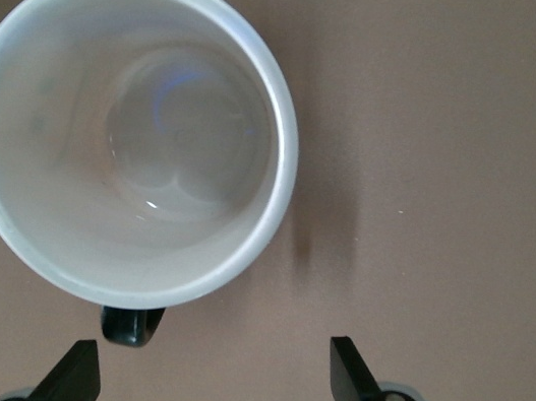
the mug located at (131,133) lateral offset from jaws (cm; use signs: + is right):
-4.2
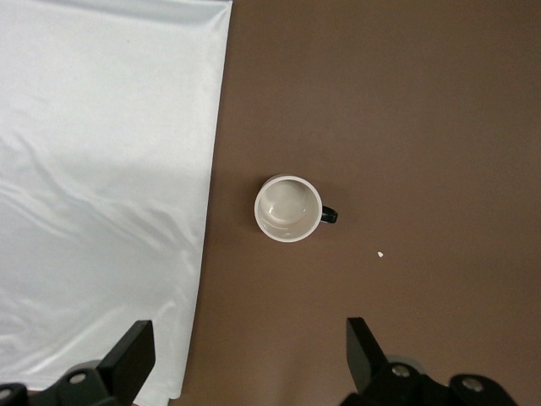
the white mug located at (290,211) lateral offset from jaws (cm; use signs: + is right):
4.4
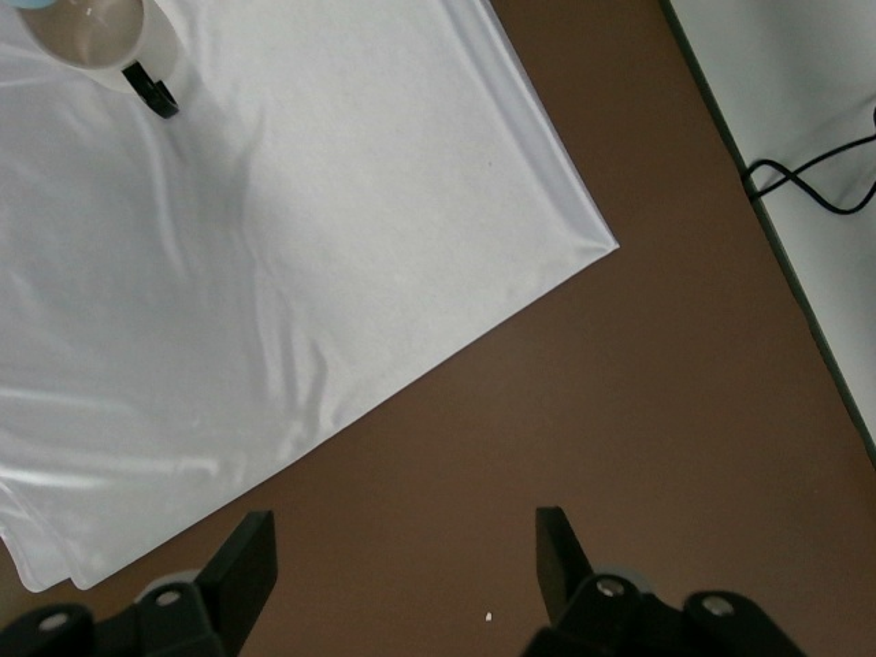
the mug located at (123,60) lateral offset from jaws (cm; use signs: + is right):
-23.2
